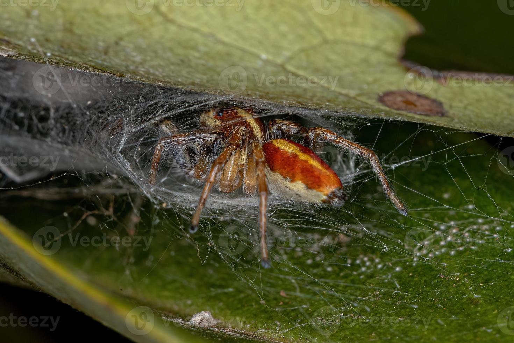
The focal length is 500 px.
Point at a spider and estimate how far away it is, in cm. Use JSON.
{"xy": [262, 161], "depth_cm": 2.7}
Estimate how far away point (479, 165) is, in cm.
2.4
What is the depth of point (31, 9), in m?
0.018
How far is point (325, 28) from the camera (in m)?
0.017
